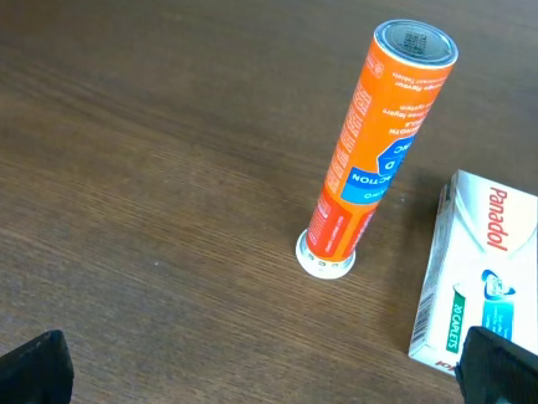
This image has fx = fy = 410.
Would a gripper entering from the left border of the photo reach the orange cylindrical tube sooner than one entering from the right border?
no

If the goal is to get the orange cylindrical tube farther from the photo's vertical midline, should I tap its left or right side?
left

